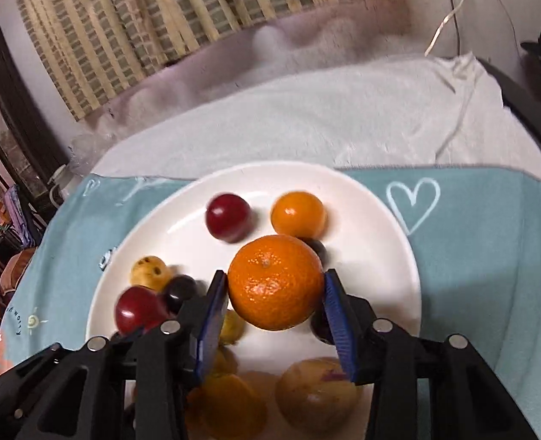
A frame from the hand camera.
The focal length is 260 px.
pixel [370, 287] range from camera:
5.7 in
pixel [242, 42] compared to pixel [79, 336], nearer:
Pixel [79, 336]
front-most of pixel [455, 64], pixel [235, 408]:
Pixel [235, 408]
